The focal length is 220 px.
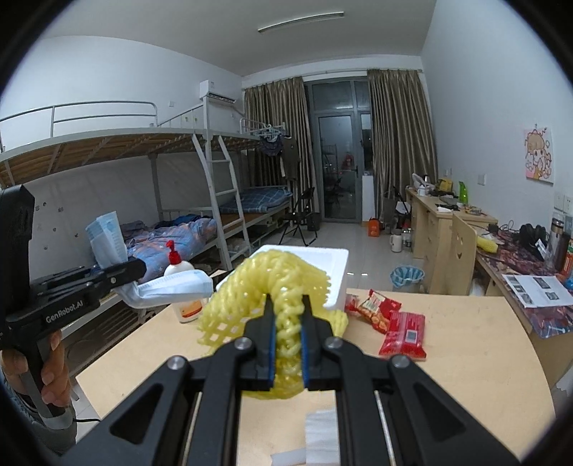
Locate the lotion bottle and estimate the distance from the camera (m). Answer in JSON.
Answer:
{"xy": [190, 310], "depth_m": 0.466}

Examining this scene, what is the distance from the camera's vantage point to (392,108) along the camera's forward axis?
2.718 m

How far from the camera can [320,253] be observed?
0.405m

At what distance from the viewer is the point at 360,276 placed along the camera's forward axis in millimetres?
2049

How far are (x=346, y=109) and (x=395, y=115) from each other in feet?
2.860

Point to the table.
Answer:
[466,344]

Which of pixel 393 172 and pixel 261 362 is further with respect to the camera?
pixel 393 172

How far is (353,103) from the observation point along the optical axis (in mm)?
3085

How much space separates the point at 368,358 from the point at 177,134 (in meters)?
1.976

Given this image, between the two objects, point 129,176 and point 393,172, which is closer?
point 129,176

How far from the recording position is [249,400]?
0.904 feet

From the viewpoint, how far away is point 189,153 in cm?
272.4

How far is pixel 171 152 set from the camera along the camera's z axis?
2.358m

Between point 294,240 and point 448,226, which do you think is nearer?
point 448,226

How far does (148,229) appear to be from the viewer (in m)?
1.891

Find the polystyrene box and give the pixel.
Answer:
[322, 265]

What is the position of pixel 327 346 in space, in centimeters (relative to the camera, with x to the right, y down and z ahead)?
(1.5, 3.9, 7.6)

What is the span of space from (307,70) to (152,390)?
431.0 centimetres

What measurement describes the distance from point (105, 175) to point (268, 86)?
3.195 m

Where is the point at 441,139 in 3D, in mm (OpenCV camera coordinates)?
(2234, -1514, 2325)
